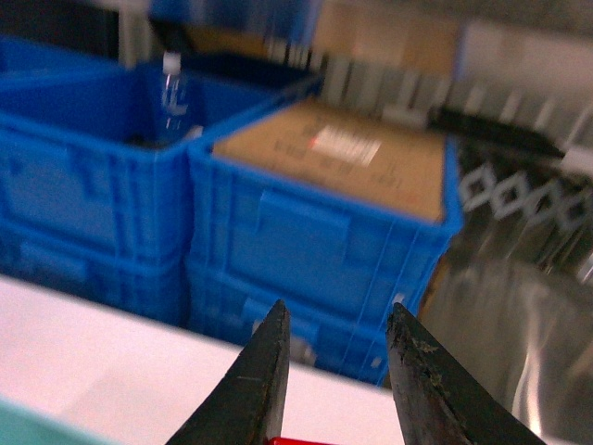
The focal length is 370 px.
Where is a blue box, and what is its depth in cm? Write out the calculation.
Location: (346, 257)
Opposite edges: (193, 233), (453, 234)
Apparent size = √((453 − 193)² + (234 − 233)²) = 260 px
Physical size ≈ 31.4 cm
Distance from the camera = focal length × physical size ÷ apparent size = 370 × 31.4 ÷ 260 = 44.7 cm
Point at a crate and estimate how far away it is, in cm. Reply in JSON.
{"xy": [229, 306], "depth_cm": 51.8}
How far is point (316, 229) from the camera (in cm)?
40.4
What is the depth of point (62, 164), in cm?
41.6
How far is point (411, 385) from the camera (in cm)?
8.1
